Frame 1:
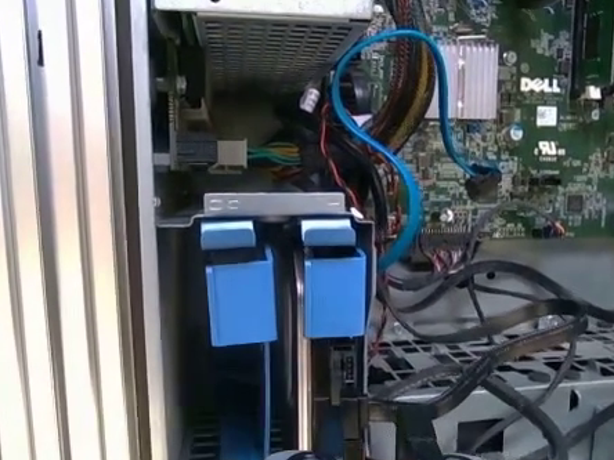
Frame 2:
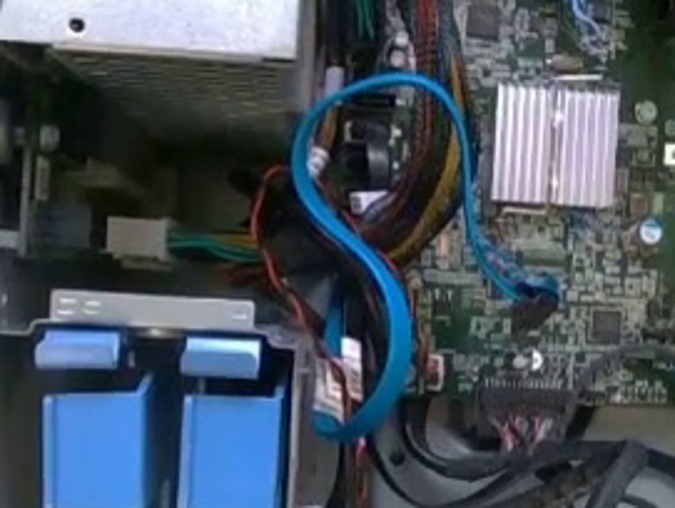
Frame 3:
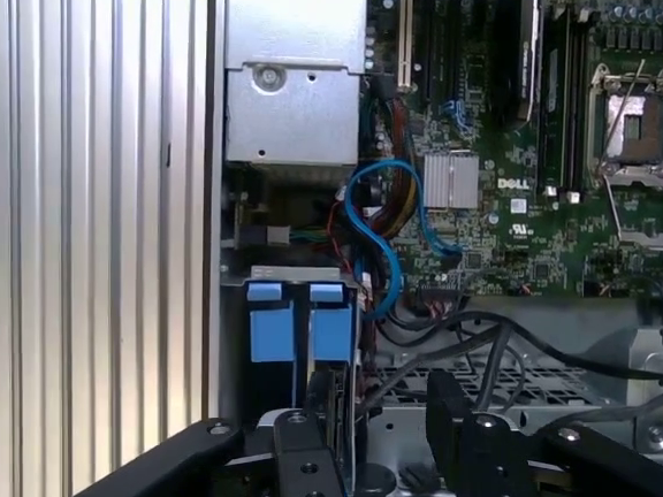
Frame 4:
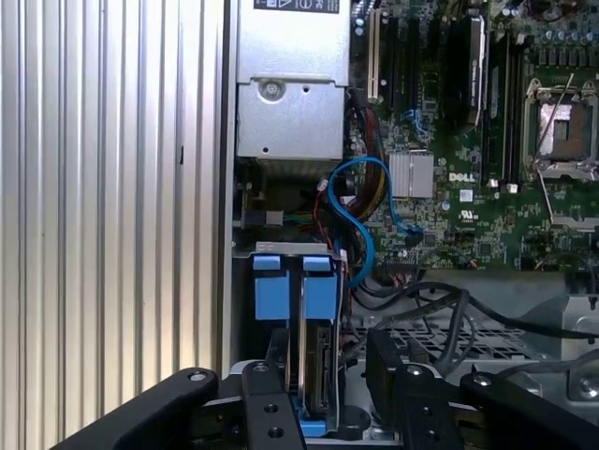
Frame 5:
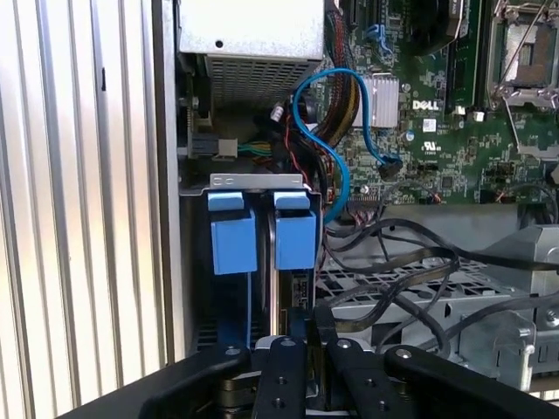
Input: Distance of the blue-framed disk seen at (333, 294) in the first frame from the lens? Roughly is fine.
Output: 18 centimetres
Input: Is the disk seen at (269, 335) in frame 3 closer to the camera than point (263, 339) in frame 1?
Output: no
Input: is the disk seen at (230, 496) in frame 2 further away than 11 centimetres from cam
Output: yes
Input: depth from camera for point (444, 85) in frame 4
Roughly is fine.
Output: 36 centimetres
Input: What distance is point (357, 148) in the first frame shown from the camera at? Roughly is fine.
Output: 24 centimetres
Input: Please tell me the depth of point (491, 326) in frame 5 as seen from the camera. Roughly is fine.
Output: 23 centimetres
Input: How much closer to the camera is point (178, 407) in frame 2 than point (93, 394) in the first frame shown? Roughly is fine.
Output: 10 centimetres
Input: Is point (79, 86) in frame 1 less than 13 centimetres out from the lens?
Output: no
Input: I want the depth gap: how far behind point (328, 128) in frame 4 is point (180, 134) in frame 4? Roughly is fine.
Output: 16 centimetres
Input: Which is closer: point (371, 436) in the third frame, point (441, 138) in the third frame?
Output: point (371, 436) in the third frame
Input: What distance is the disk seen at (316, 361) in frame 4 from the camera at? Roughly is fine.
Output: 24 centimetres
